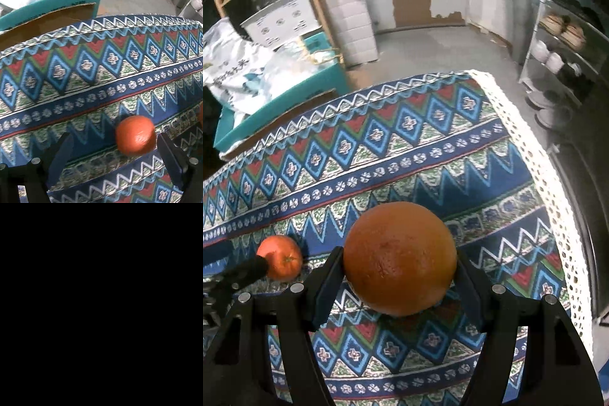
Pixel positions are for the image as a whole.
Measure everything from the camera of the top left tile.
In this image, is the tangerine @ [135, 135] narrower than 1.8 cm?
no
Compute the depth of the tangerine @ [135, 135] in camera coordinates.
12.2 cm
